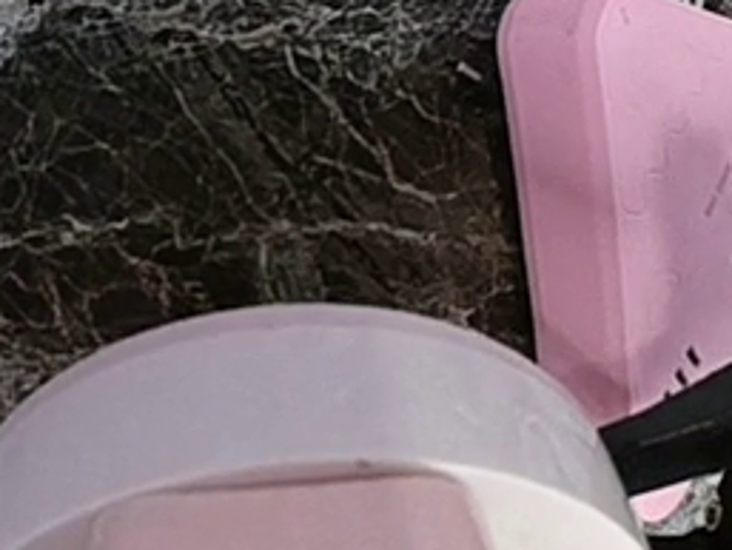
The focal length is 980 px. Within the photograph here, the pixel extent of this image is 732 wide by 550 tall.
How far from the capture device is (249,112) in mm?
213

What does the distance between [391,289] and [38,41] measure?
0.328ft

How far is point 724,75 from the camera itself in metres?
0.227

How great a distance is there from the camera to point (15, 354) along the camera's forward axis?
7.55 inches

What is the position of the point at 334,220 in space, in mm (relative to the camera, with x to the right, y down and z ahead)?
(-7, -12, 225)

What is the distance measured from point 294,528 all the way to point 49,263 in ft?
0.404

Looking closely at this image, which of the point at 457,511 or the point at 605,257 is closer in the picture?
the point at 457,511

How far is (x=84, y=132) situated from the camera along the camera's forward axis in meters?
0.196

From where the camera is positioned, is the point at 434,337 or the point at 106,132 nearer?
the point at 434,337

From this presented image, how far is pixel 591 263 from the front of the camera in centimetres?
21.8

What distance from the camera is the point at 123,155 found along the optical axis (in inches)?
7.89

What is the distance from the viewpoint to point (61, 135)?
0.194 m

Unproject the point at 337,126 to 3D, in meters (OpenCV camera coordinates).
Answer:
(-0.007, -0.034, 0.224)

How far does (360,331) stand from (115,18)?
116 millimetres

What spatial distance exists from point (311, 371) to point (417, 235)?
0.133 meters

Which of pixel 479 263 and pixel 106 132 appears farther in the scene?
pixel 479 263

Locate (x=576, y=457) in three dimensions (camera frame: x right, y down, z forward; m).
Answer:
(0.026, 0.022, 0.115)

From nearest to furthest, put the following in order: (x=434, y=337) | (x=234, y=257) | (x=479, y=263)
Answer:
(x=434, y=337)
(x=234, y=257)
(x=479, y=263)

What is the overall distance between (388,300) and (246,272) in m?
0.037

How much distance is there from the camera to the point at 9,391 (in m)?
0.192

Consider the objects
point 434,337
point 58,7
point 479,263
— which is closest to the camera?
point 434,337

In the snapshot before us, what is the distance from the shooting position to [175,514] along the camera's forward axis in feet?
0.299
